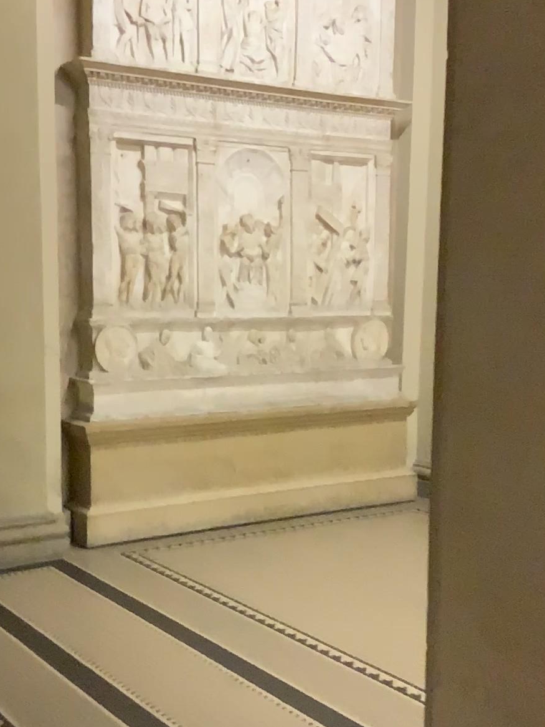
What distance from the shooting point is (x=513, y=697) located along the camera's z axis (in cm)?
196

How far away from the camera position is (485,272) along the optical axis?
2009mm

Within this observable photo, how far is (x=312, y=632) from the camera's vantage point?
4.53 metres

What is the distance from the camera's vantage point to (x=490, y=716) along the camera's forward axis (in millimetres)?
2017

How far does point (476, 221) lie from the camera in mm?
2028

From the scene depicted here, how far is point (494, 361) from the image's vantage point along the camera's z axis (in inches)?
78.4

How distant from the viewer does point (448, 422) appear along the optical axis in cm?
209

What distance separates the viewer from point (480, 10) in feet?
6.55

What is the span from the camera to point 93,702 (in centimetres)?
368
